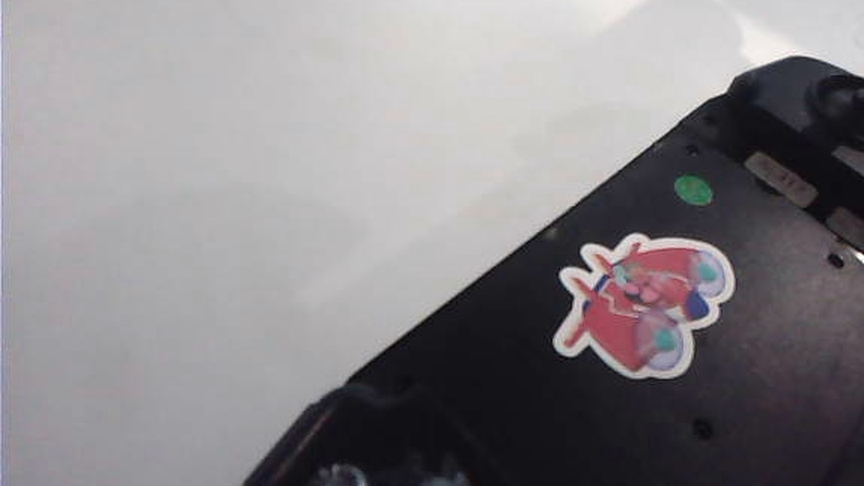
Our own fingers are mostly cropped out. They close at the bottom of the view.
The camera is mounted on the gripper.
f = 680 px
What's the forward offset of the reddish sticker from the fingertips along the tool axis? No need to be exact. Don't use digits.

six centimetres

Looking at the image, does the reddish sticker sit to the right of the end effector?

yes

